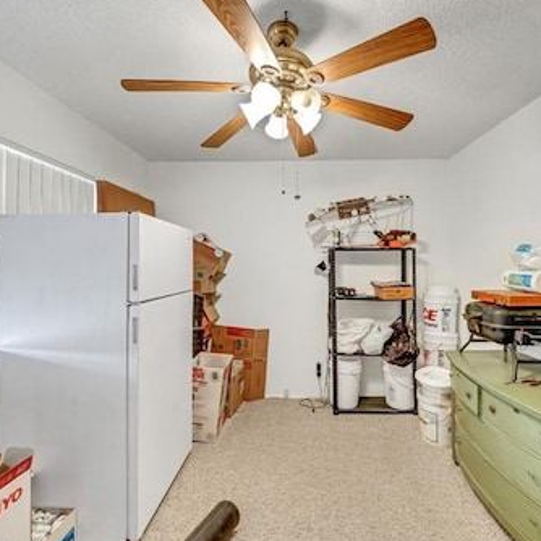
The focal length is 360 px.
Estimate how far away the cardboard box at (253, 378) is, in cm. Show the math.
Edges: (255, 360), (254, 401)
Actual size ≈ 39.9 cm
Size in the image = √((255 - 254)² + (401 - 360)²) = 41 px
Distance from the camera = focal length · actual size / size in the image = 360 · 39.9 / 41 = 350.3 cm
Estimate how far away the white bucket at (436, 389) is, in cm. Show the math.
Edges: (433, 365), (433, 406)
Actual size ≈ 30.0 cm
Size in the image = 406 - 365 = 41 px
Distance from the camera = focal length · actual size / size in the image = 360 · 30.0 / 41 = 263.4 cm
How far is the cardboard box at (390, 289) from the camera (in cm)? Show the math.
Edges: (373, 290), (414, 291)
Actual size ≈ 35.5 cm
Size in the image = √((414 - 373)² + (291 - 290)²) = 41 px
Distance from the camera = focal length · actual size / size in the image = 360 · 35.5 / 41 = 311.7 cm
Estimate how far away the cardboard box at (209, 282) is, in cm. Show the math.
Edges: (193, 280), (225, 279)
Actual size ≈ 28.9 cm
Size in the image = √((225 - 193)² + (280 - 279)²) = 32 px
Distance from the camera = focal length · actual size / size in the image = 360 · 28.9 / 32 = 325.1 cm
